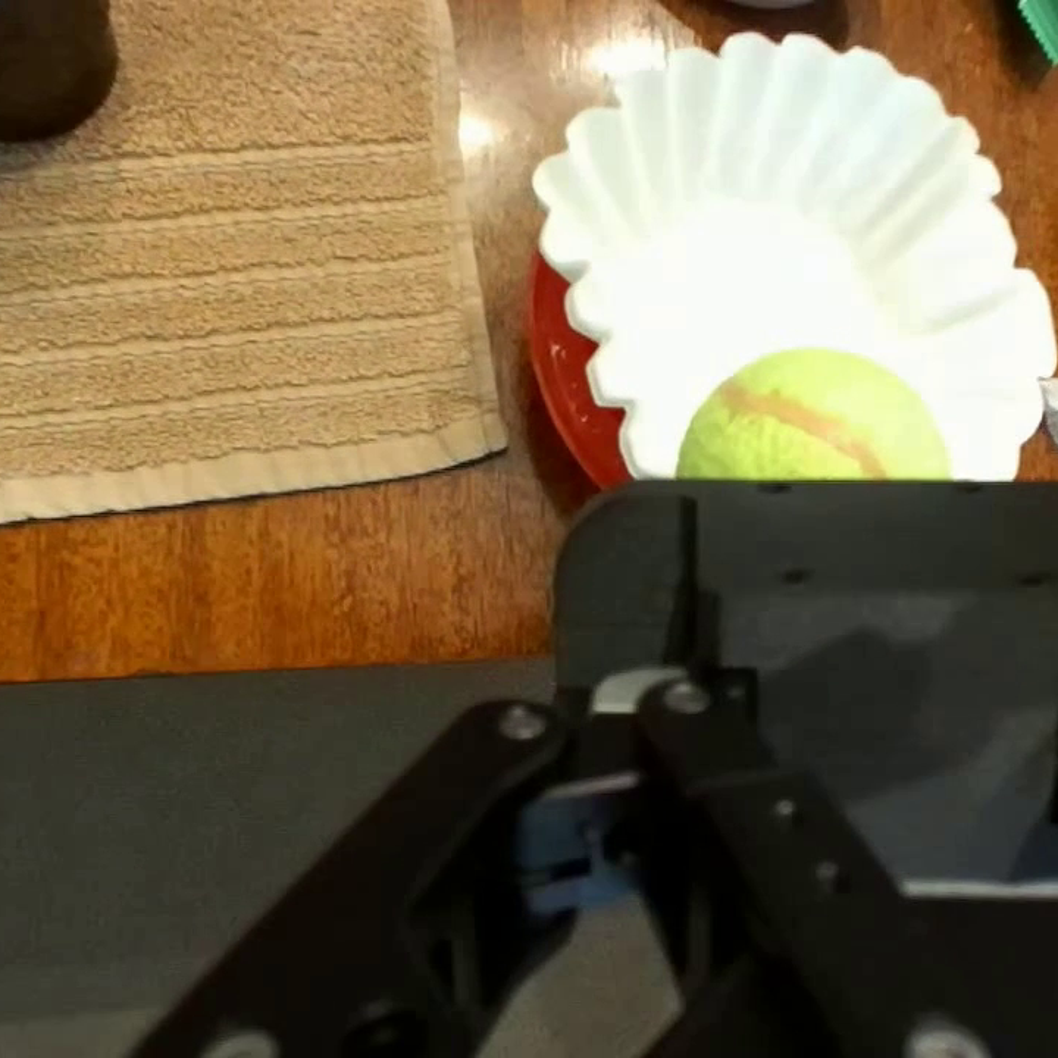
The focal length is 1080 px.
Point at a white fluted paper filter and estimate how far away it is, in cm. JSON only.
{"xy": [781, 177], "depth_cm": 30.0}
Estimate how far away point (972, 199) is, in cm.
30.4
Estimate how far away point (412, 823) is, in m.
0.10
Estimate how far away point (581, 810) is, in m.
0.12
